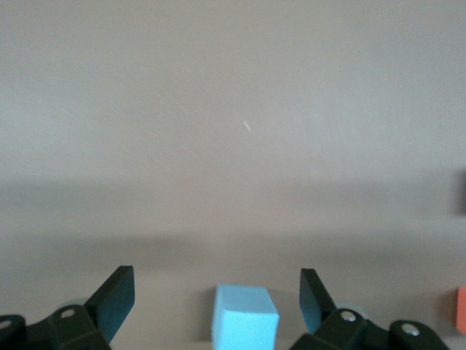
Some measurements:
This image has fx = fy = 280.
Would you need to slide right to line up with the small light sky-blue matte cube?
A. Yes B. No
A

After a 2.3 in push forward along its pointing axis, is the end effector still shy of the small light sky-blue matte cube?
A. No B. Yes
B

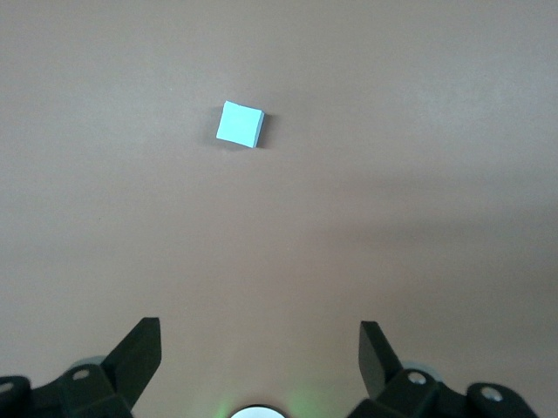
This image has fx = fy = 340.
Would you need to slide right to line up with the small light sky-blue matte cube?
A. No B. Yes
A

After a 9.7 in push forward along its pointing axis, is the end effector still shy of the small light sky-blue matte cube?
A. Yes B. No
A

